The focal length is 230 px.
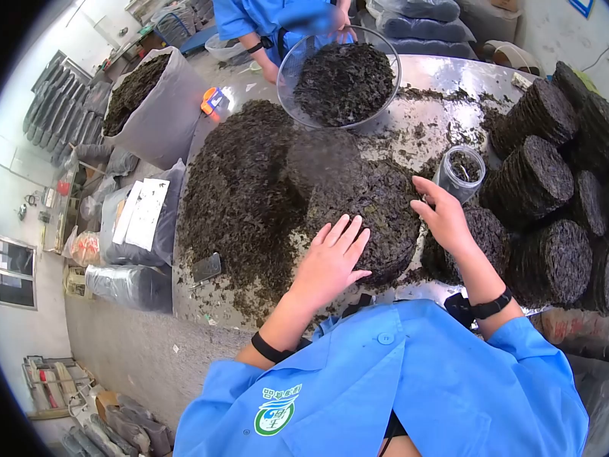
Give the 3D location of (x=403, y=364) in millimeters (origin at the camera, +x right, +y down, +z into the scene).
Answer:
(100, 144, 199)

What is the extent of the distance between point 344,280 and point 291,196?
0.482 meters

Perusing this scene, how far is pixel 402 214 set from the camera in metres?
0.364

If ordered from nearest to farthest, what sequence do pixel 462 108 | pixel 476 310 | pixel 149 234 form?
1. pixel 476 310
2. pixel 462 108
3. pixel 149 234

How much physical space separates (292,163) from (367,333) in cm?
50.2

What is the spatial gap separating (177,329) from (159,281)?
3.367 feet

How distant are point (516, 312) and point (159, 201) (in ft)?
3.770

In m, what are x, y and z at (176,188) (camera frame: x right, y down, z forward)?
(-0.594, -0.180, 0.959)

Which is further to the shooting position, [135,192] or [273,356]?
[135,192]

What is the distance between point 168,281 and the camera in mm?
931

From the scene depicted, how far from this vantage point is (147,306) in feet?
2.679

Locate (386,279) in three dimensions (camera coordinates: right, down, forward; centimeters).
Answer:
(17.5, 11.0, 47.6)

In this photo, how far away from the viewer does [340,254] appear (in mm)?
344

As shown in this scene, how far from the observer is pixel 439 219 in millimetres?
301

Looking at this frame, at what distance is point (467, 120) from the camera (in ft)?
2.152

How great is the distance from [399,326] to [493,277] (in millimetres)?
161

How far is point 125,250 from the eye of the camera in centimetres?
91.7

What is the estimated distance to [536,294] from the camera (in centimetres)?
34.4

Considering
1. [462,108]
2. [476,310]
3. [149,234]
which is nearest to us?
[476,310]

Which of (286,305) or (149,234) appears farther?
(149,234)

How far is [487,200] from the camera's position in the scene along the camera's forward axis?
53.8 cm

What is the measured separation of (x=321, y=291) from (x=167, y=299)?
2.968ft

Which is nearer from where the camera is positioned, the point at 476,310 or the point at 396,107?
the point at 476,310
